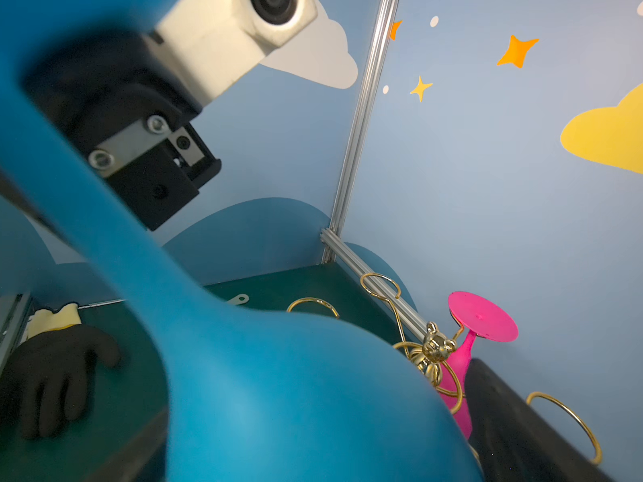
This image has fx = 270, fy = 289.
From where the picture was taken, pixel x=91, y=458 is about 41 centimeters away.
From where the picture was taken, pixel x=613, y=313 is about 38 centimeters away.
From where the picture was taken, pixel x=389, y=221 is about 73 centimeters away.
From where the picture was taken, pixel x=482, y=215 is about 52 centimeters away.
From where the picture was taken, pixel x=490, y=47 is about 47 centimeters away.
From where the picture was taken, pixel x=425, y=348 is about 22 centimeters away.
